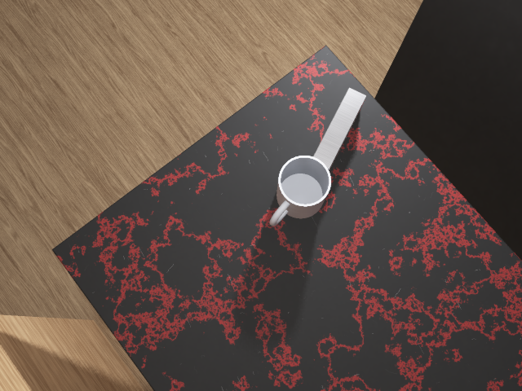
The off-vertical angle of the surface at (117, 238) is 90°.
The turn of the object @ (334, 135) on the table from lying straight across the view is 63°.
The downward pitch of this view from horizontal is 77°.
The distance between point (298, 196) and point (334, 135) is 11 cm.
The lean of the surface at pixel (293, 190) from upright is 90°.
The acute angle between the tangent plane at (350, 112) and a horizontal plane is 0°.
